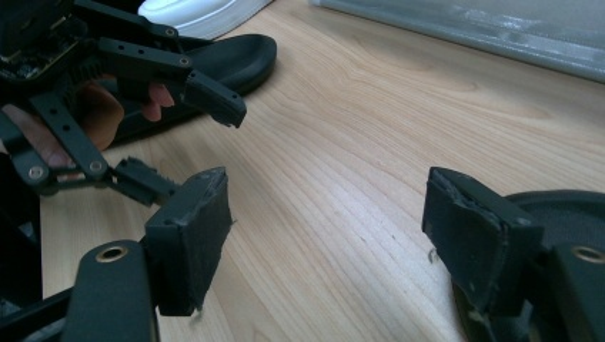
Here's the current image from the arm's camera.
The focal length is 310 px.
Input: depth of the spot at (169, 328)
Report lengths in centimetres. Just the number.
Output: 19
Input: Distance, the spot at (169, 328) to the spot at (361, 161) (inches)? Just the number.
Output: 6
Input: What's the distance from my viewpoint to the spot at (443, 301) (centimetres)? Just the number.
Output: 15
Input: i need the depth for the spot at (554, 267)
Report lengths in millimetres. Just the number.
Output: 63
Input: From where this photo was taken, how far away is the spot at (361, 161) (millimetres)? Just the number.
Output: 220
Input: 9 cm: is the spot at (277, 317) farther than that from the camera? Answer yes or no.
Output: Yes.
